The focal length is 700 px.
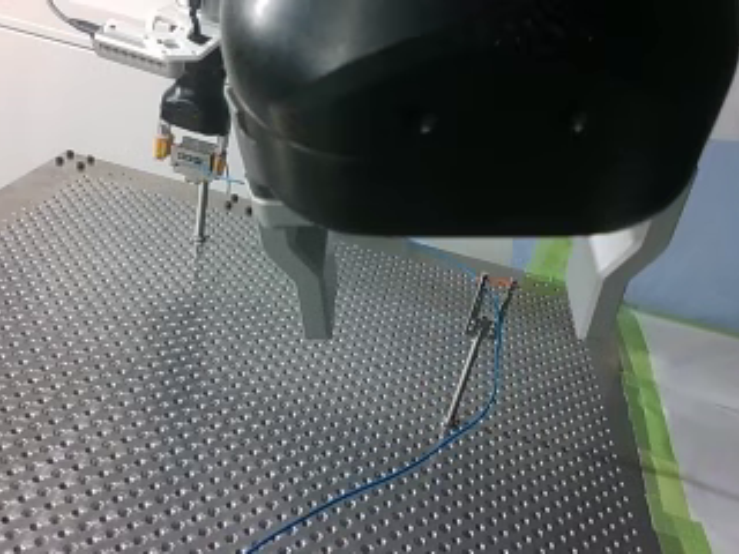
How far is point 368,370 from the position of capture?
735 millimetres

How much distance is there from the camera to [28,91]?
1495 millimetres

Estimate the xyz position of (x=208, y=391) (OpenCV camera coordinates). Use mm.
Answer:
(-148, 106, 653)

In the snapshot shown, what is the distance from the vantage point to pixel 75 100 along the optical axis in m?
1.49

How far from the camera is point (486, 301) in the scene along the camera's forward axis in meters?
0.93

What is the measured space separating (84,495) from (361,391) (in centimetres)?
27.2

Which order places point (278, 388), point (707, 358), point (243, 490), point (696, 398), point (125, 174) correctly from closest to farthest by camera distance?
point (243, 490) < point (278, 388) < point (696, 398) < point (707, 358) < point (125, 174)

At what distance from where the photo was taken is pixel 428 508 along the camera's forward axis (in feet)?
1.91

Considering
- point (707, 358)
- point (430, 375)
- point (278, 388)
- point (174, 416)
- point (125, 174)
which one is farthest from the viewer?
point (125, 174)

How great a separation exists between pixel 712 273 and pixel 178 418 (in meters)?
0.95

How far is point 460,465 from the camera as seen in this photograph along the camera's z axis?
2.090 feet

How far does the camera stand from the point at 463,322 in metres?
0.86

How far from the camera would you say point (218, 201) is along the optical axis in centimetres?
101.2

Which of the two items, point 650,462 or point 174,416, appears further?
point 650,462

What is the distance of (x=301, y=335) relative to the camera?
30.07 inches

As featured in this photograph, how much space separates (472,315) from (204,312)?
0.30 meters

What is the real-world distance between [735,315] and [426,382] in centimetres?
66.9

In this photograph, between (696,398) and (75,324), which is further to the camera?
(696,398)

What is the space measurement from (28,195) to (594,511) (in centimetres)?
76.0

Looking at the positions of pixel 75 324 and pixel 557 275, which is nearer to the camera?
pixel 75 324

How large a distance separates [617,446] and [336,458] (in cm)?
30.2

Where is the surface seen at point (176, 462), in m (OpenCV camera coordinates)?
(-0.155, 0.150, 0.569)

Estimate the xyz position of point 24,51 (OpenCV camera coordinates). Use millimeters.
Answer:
(-690, -450, 1457)
